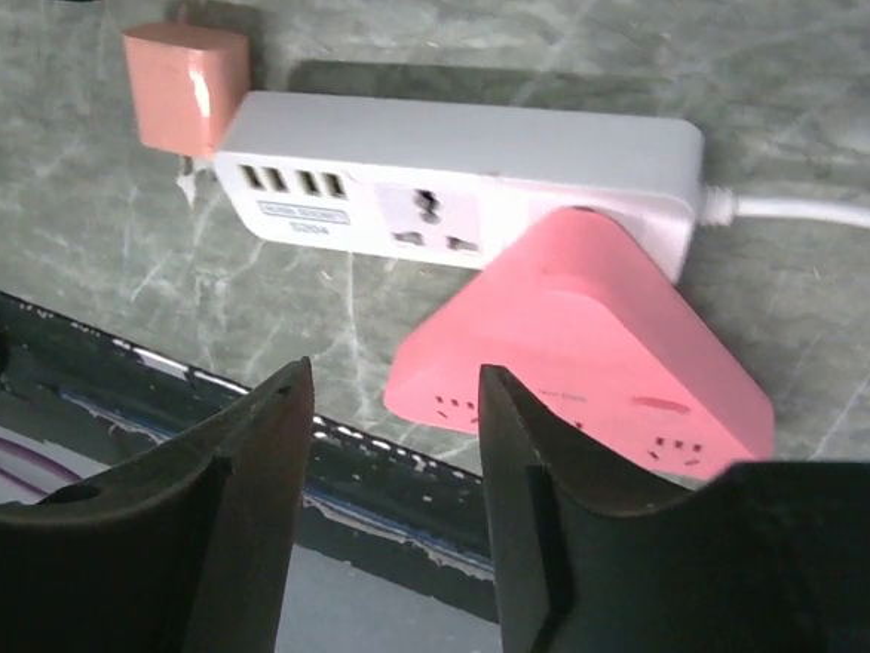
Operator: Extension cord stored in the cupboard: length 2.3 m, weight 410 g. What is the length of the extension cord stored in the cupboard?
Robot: 2.3 m
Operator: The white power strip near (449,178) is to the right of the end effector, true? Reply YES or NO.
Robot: YES
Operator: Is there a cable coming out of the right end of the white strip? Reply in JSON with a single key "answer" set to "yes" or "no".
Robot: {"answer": "yes"}
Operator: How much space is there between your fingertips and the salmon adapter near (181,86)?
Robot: 5.8 inches.
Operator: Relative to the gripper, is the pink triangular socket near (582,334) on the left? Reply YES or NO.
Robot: NO
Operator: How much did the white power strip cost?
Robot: I can't tell its price from the photo.
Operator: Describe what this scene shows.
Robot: Two dark gripper fingers reach in from the bottom of the view over a grey-green, marble-patterned surface. A white power strip lies there with a pink triangular socket block against its lower right side and a small salmon-coloured adapter by its left end. A dark, worn edge runs along the lower left, with a paler area beyond it.
